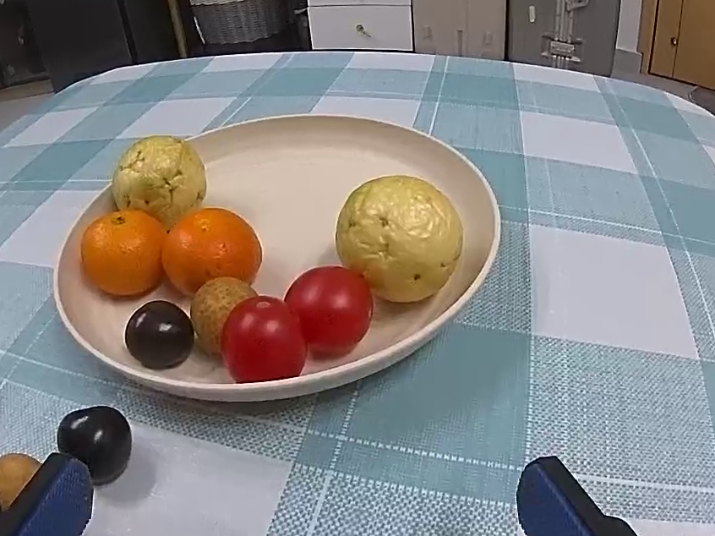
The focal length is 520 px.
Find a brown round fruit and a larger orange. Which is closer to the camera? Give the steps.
Brown round fruit: at (217, 297), depth ≈ 18.9 cm
Larger orange: at (212, 243), depth ≈ 21.1 cm
Depths: 18.9 < 21.1
Closer: brown round fruit
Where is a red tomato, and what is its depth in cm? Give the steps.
Pixel: (330, 301)
Endpoints: (313, 269), (354, 346)
Span in the image = √((354 − 313)² + (346 − 269)²) = 87 px
True span ≈ 3.1 cm
Distance = focal length × true span ÷ span in the image = 520 × 3.1 ÷ 87 = 18.5 cm
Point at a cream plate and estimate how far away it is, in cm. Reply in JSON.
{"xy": [287, 175], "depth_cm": 29.5}
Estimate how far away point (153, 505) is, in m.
0.164
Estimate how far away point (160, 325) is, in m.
0.192
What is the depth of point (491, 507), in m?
0.149
